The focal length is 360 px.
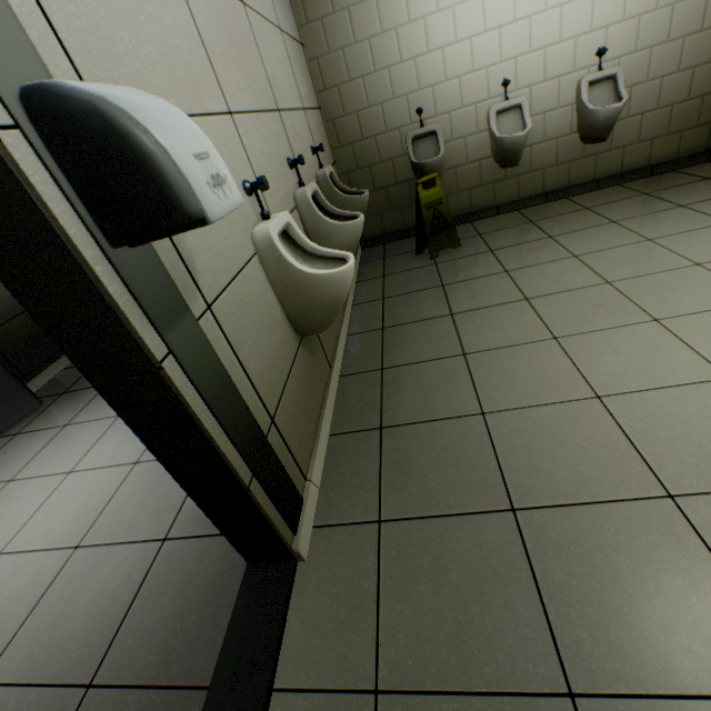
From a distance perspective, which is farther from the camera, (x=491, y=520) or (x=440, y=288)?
(x=440, y=288)

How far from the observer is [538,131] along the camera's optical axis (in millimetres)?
3529

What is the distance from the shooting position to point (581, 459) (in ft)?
4.54

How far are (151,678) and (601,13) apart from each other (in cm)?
519

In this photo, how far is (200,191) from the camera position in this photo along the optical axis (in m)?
0.73

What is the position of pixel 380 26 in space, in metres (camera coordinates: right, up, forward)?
(0.22, 2.94, 3.17)

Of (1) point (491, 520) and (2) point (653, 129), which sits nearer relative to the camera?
(1) point (491, 520)

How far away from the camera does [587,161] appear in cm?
364

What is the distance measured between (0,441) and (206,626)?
279 centimetres

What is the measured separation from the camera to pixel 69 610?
57.4 inches

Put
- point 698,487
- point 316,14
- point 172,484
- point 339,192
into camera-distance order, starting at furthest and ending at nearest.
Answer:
point 316,14 → point 339,192 → point 172,484 → point 698,487

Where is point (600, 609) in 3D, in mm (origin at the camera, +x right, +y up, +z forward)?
(693, -718, 1006)

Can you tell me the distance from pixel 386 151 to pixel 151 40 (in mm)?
3076

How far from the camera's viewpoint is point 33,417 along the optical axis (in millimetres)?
3025

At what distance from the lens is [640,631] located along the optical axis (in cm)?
95

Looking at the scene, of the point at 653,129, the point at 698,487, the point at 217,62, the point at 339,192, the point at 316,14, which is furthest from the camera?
the point at 653,129

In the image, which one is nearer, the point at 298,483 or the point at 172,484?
the point at 298,483

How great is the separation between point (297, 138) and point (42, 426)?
2.97 m

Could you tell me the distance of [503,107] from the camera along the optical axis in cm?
337

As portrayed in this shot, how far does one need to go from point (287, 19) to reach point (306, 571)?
3.78 m

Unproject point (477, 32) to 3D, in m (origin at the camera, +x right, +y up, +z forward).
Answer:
(1.08, 2.86, 3.15)

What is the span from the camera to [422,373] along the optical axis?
6.81 feet

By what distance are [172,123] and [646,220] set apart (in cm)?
354
